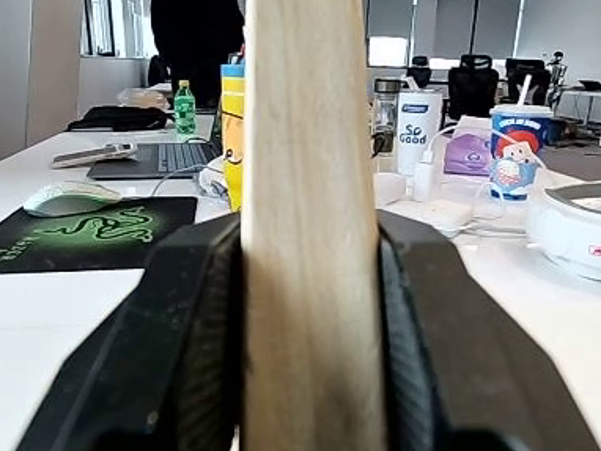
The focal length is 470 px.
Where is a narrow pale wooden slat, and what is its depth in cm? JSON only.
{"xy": [313, 418], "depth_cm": 7.2}
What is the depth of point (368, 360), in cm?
7.4
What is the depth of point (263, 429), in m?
0.07
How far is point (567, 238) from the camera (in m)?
0.49
